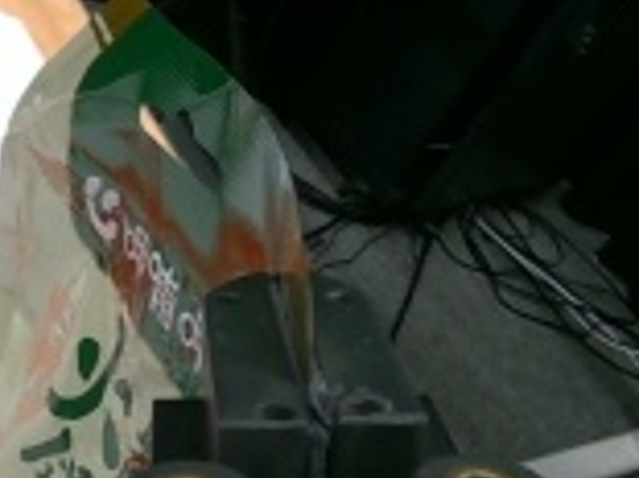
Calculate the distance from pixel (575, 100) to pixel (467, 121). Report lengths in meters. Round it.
0.3 meters.
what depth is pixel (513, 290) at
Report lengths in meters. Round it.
2.0 meters.
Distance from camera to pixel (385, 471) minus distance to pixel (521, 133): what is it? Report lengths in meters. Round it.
-1.8 meters.
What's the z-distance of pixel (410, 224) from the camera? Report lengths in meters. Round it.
1.9 meters.
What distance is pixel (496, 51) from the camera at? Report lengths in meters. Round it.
1.6 meters.
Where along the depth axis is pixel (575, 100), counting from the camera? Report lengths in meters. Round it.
1.9 meters.
